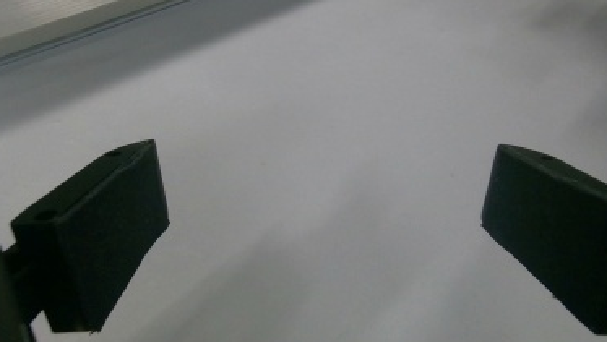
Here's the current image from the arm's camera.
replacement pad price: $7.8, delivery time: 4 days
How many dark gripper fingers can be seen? There are two dark gripper fingers.
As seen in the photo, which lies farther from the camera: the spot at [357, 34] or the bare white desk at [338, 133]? The spot at [357, 34] lies farther out.
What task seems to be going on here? No clear task; the gripper is empty
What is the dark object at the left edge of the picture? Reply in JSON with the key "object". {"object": "gripper finger"}
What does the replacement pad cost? $7.8
